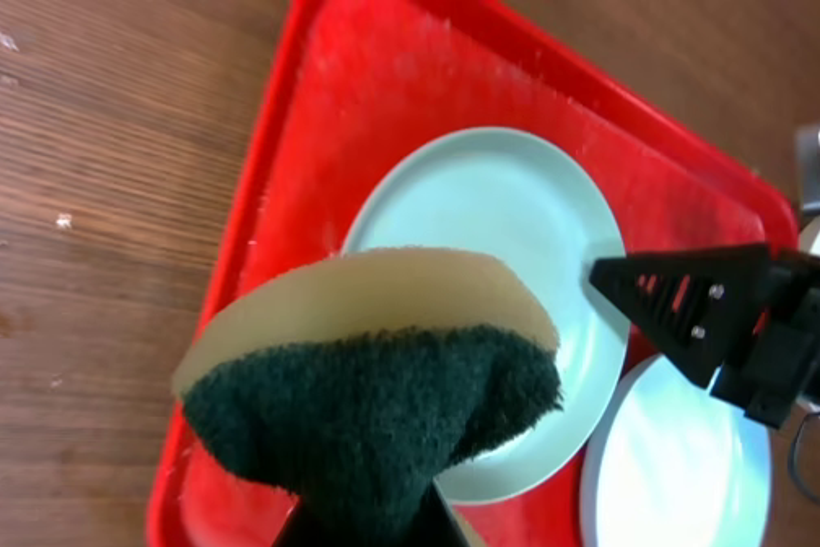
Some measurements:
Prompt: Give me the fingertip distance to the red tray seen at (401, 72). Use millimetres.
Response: 210

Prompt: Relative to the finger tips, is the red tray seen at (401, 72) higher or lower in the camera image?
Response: higher

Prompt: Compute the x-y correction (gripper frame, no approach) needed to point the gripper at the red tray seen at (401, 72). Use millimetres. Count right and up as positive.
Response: 12, 57

